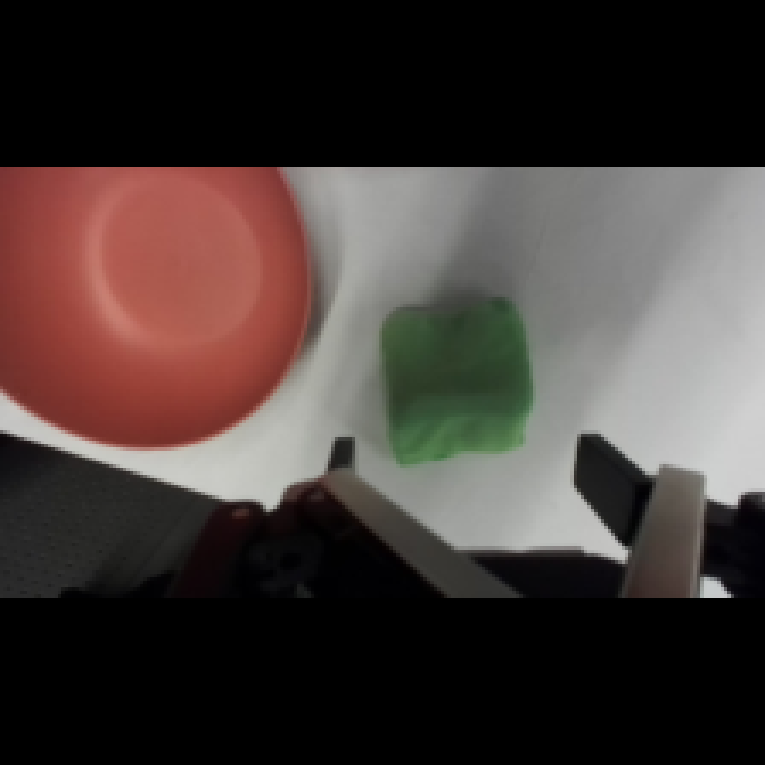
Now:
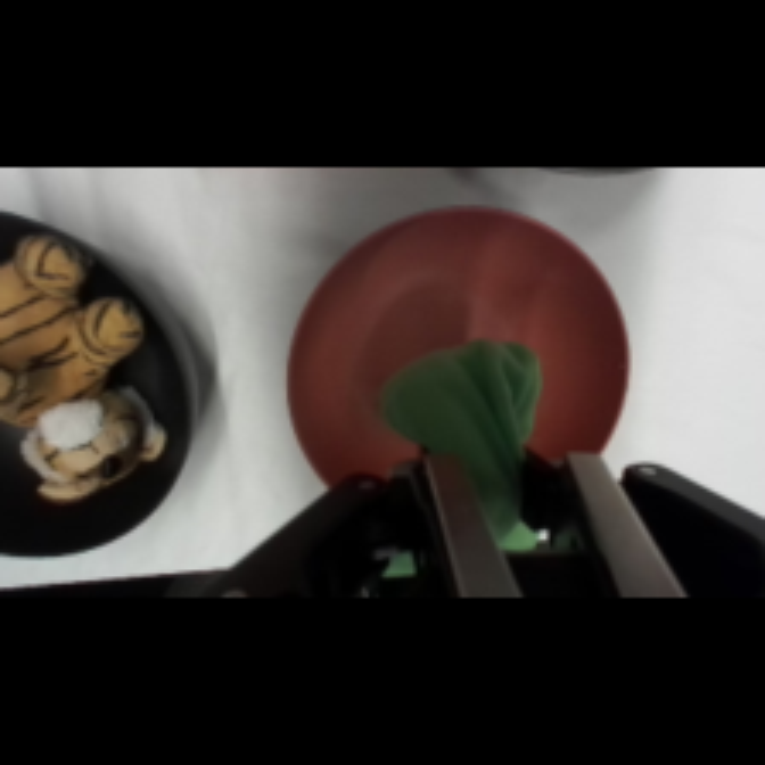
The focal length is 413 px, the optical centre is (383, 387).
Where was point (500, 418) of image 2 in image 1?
moved
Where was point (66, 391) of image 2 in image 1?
out of view
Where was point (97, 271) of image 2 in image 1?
out of view
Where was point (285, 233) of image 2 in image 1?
out of view
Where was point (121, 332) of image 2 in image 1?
out of view
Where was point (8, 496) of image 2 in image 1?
out of view
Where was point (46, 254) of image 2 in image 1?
out of view
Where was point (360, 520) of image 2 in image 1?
on the gripper
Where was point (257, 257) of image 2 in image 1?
out of view
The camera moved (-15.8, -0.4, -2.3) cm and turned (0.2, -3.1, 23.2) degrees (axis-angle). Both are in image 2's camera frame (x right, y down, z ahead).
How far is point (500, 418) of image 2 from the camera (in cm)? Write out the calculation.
Match in image 1: it moved, so can't triangulate
Estimated depth ≈ 13.7 cm
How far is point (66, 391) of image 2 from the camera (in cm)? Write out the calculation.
Match in image 1: out of view, so can't triangulate
Estimated depth ≈ 22.1 cm
